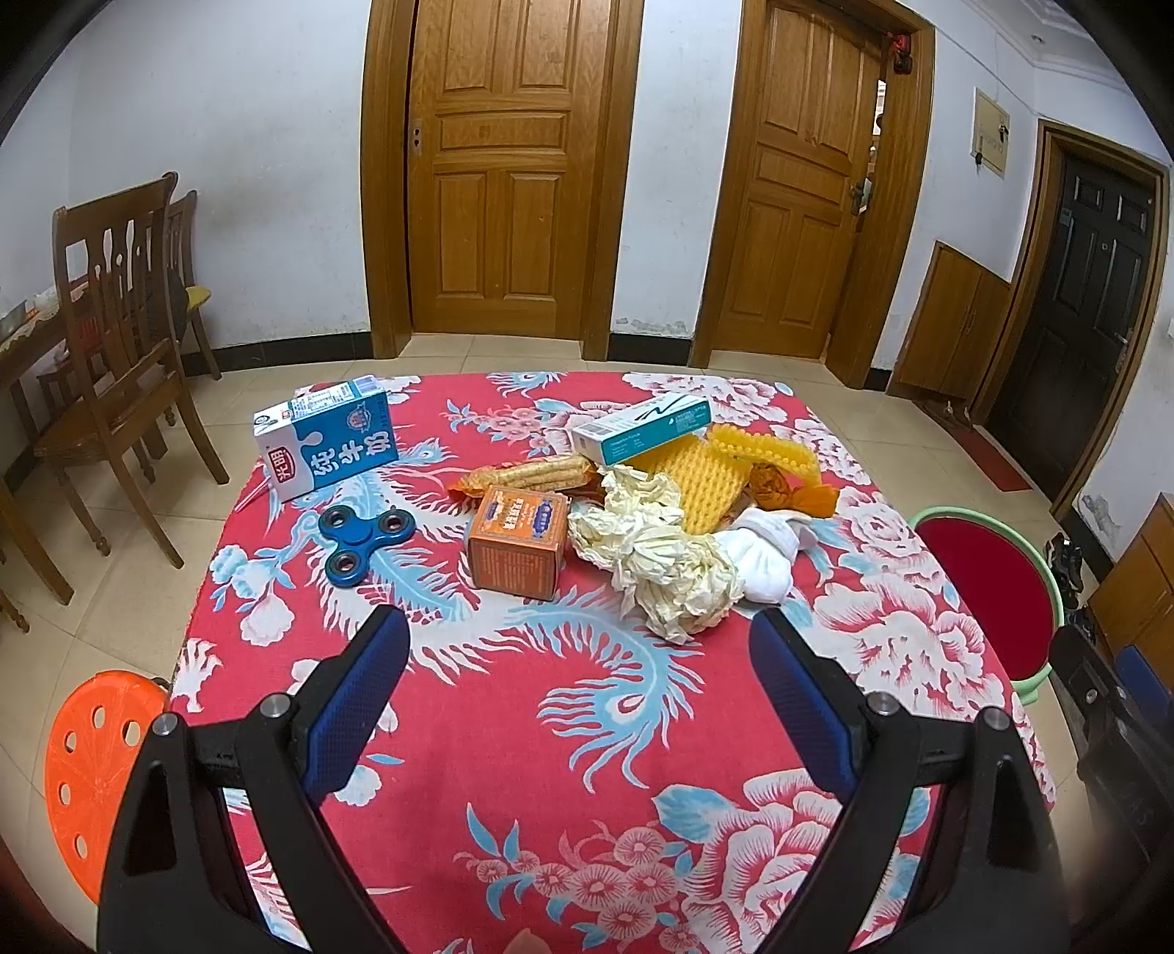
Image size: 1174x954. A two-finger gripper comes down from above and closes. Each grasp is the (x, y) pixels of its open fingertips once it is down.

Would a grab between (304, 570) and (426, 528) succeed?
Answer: No

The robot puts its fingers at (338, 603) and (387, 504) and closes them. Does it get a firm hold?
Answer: Yes

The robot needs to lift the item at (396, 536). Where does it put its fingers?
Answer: [[335, 597], [386, 507]]

